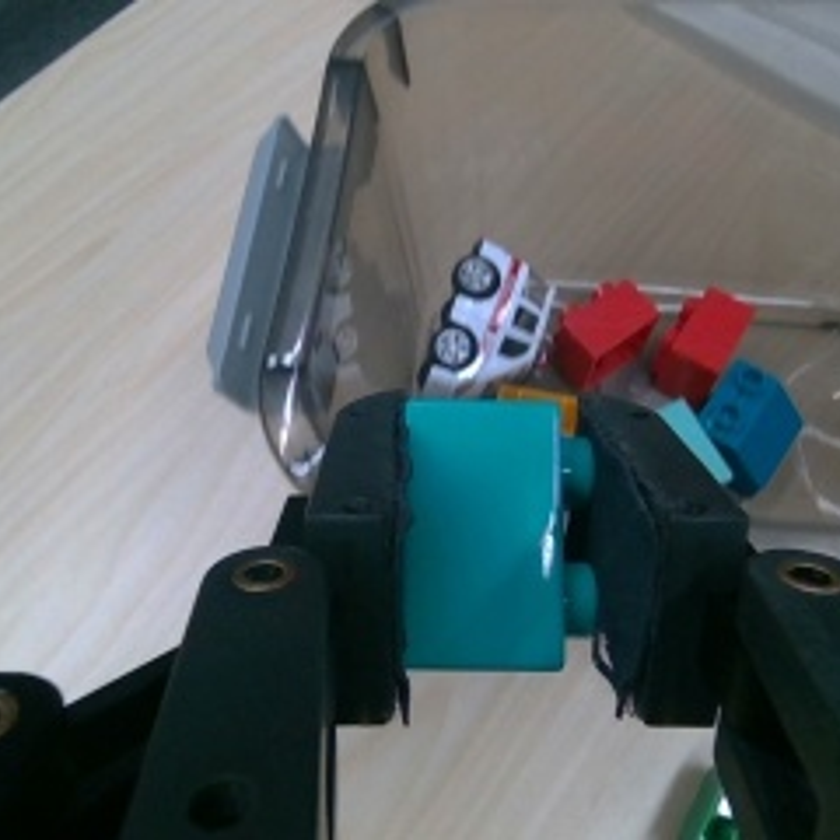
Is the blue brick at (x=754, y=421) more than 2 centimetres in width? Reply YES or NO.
YES
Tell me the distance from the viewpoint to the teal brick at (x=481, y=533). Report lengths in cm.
It's about 8.7 centimetres away.
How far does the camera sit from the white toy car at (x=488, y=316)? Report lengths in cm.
26.9 centimetres from the camera.
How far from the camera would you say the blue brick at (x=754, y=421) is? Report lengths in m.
0.259 metres or so.
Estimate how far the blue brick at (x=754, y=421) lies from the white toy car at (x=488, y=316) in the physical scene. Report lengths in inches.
3.9 inches
